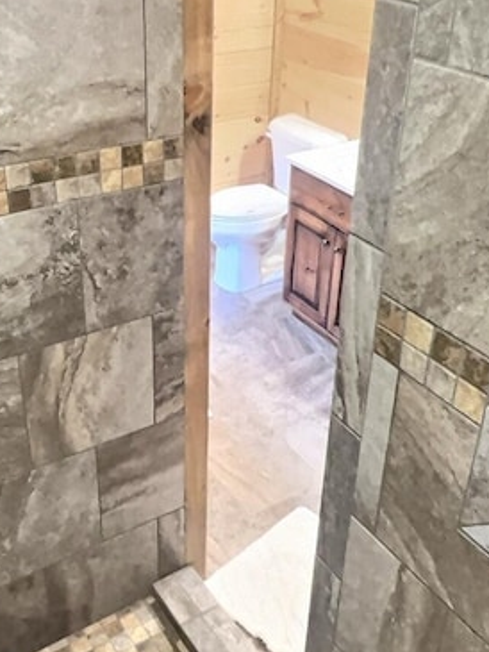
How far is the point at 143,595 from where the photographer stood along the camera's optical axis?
7.17 ft

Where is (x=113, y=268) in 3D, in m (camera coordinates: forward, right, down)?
(1.69, -0.28, -0.12)

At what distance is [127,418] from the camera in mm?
1894

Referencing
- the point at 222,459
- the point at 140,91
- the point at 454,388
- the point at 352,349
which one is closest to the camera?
the point at 454,388

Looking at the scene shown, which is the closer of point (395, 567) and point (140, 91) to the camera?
point (395, 567)

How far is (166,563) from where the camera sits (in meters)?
2.19

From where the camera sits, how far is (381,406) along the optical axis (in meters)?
1.19

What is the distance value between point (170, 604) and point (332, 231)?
5.24 ft

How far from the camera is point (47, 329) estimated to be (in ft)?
5.44

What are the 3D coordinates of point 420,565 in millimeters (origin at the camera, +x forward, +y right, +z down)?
(1198, 254, 345)

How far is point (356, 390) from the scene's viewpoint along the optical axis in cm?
125

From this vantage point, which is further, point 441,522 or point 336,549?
point 336,549

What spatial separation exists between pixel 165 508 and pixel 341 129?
79.4 inches

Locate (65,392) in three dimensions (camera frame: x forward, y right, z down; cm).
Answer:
(175, -39, 14)

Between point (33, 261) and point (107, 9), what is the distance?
494 millimetres

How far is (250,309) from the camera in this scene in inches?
145

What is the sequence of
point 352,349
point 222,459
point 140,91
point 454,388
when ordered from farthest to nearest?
1. point 222,459
2. point 140,91
3. point 352,349
4. point 454,388

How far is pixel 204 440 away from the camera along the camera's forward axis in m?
2.11

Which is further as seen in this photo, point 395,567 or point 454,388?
point 395,567

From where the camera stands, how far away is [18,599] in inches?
76.1

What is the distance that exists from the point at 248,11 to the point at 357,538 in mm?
2810

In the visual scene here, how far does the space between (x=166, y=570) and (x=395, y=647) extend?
1014 millimetres

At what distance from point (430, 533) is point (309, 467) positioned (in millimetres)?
1655
